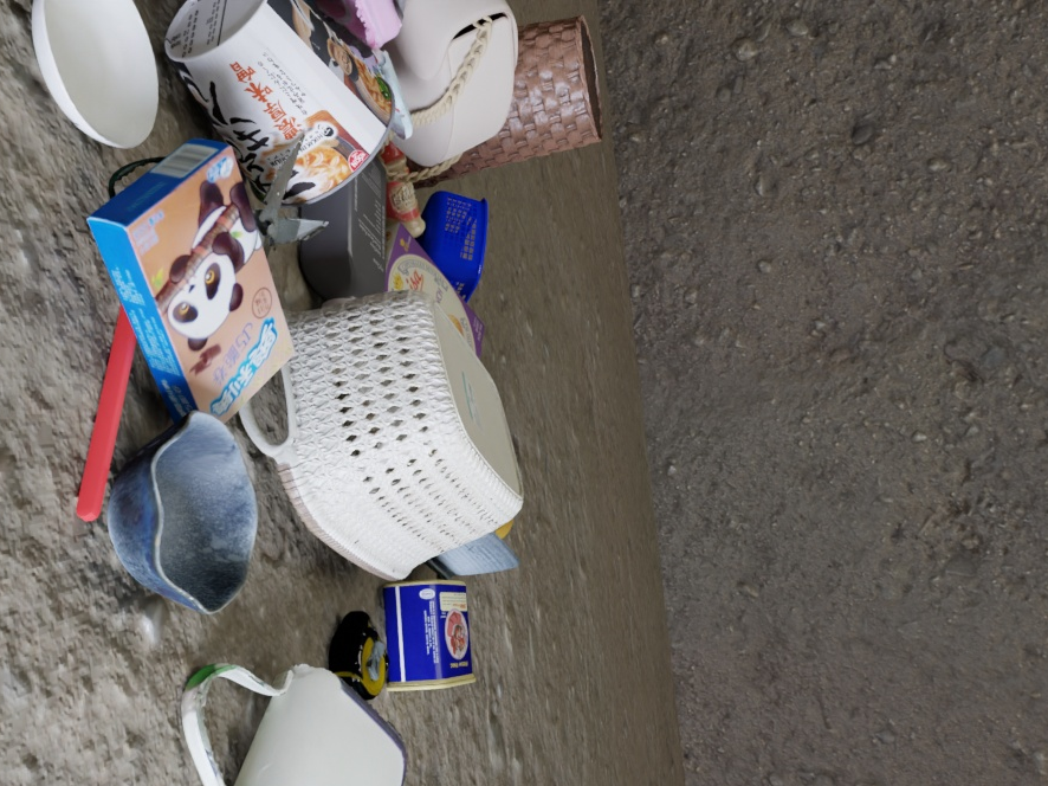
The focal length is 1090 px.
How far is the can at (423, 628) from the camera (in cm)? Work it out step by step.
Endpoints: (427, 580), (427, 689)
True span ≈ 9.9 cm
Apparent span = 689 - 580 = 109 px
Distance = focal length * true span / apparent span = 1090 * 9.9 / 109 = 99.0 cm
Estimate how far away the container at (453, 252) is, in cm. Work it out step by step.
Endpoints: (478, 199), (462, 300)
True span ≈ 10.3 cm
Apparent span = sqrt((478 - 462)^2 + (300 - 199)^2) = 102 px
Distance = focal length * true span / apparent span = 1090 * 10.3 / 102 = 110.1 cm
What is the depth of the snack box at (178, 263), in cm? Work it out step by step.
Endpoints: (152, 167), (250, 400)
True span ≈ 14.5 cm
Apparent span = sqrt((250 - 152)^2 + (400 - 167)^2) = 253 px
Distance = focal length * true span / apparent span = 1090 * 14.5 / 253 = 62.5 cm
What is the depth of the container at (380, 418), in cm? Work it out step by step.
Endpoints: (310, 310), (457, 548)
True span ≈ 21.3 cm
Apparent span = sqrt((457 - 310)^2 + (548 - 310)^2) = 280 px
Distance = focal length * true span / apparent span = 1090 * 21.3 / 280 = 82.9 cm
